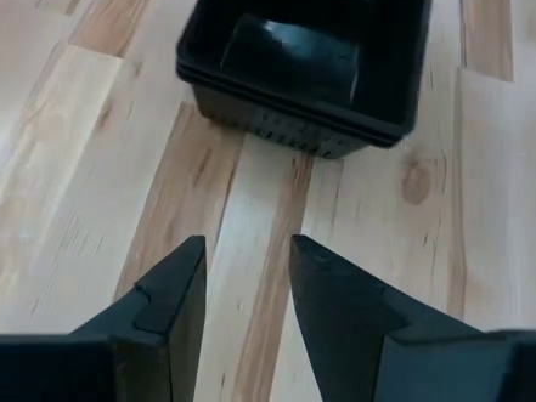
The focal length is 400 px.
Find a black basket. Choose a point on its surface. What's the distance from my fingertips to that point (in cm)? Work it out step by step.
Where the fingertips would meet: pixel (253, 255), depth ≈ 11.0 cm
Black basket: pixel (304, 38), depth ≈ 27.3 cm
Ahead = object depth − fingertip depth = 27.3 − 11.0 = 16.3 cm
Right of the fingertips ≈ 5.1 cm
Down from the fingertips ≈ -12.3 cm
Distance = √(ahead² + right² + down²) = √(16.3² + 5.1² + (-12.3)²) = 21.0 cm
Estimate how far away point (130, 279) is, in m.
0.204
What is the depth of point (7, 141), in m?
0.223
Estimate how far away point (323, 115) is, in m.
0.186
